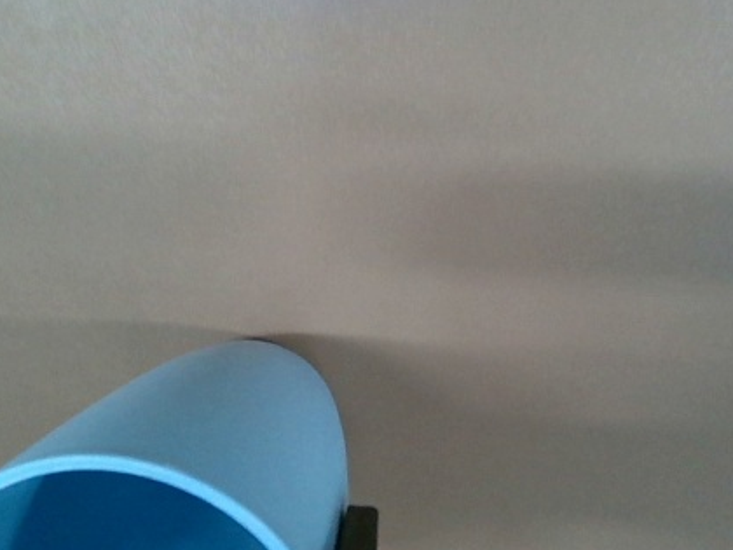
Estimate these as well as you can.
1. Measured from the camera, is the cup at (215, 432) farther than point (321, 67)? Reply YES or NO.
NO
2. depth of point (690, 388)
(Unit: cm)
20.7 cm
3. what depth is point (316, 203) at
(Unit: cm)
20.2 cm
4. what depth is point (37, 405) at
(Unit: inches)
8.9 in
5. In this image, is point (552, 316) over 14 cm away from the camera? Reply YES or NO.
YES
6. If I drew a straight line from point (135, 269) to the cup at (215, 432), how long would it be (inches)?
4.0 in
